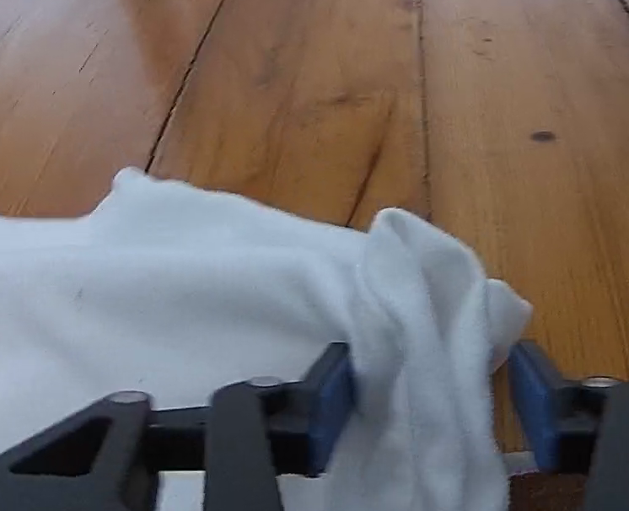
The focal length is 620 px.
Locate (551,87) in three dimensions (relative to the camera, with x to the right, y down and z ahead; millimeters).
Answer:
(112, -80, 280)

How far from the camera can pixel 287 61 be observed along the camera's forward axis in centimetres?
32.7

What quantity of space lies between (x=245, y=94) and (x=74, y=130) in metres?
0.097

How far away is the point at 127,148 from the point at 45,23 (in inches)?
8.03

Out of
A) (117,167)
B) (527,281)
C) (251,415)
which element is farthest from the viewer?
(117,167)

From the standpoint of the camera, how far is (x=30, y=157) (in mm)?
314

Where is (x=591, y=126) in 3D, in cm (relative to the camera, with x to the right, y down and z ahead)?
(12.3, -5.8, 25.9)

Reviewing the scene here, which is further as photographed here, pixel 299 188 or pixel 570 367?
pixel 299 188

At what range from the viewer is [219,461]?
0.250ft

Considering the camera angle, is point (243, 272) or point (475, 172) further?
point (475, 172)

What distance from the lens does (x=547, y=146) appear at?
254mm

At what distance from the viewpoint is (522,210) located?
0.234 meters

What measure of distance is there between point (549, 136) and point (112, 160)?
205 mm

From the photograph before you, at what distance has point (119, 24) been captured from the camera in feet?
1.295

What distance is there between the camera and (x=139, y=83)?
0.340 m

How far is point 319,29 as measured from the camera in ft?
1.134

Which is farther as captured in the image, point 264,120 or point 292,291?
point 264,120

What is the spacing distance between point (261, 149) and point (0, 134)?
0.561 feet

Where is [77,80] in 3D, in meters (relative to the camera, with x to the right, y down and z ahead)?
(-0.147, -0.102, 0.355)

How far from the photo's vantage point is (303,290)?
0.172 metres

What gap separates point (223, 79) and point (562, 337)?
220mm

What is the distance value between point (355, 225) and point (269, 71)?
0.408 ft

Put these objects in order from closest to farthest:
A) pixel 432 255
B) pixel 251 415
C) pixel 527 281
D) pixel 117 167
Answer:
pixel 251 415 < pixel 432 255 < pixel 527 281 < pixel 117 167
